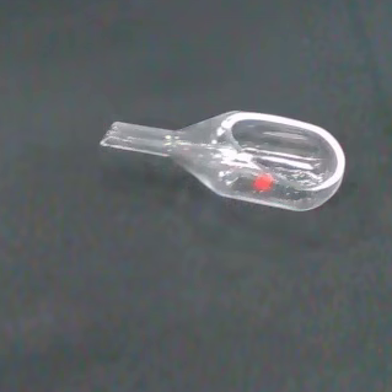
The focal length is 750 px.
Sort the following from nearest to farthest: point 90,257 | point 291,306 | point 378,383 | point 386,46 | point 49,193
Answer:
point 378,383 → point 291,306 → point 90,257 → point 49,193 → point 386,46

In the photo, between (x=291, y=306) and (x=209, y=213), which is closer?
(x=291, y=306)

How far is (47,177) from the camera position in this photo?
0.34 metres

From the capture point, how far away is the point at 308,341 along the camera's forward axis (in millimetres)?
270

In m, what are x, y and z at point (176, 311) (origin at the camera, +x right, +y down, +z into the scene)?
(-0.008, 0.044, 0.286)

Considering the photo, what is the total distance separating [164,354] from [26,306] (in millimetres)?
62

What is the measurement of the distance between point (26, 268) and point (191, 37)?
0.15 m

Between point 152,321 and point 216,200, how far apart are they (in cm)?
6.1

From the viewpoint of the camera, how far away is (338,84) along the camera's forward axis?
0.35 m

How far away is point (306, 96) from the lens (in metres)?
0.35

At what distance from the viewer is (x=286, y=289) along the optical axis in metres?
0.28

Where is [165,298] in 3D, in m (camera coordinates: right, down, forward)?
(-0.012, 0.039, 0.290)

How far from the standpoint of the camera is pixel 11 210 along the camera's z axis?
33.2 centimetres

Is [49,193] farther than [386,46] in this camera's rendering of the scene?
No

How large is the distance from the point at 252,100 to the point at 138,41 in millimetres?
80

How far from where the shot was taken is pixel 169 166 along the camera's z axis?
1.095ft

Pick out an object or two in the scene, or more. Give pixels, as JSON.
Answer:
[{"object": "small glass scoop", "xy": [254, 160]}]

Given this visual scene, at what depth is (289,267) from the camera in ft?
0.95
